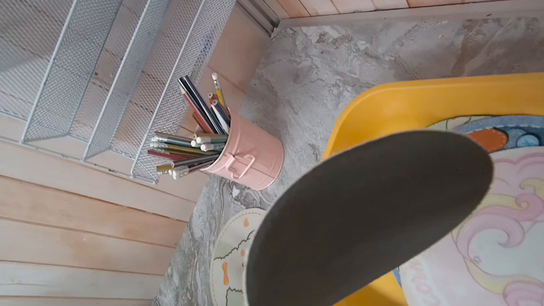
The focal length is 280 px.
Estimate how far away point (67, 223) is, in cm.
49.8
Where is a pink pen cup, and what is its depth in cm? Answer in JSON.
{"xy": [248, 163], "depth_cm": 40.2}
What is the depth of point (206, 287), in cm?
51.0
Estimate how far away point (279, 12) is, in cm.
54.8
